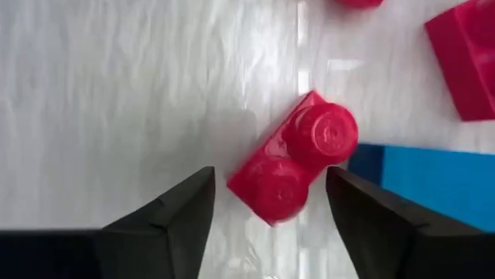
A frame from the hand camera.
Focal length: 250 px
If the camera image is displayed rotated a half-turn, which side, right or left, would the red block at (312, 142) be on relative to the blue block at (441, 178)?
right
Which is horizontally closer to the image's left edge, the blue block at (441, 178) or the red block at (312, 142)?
the red block
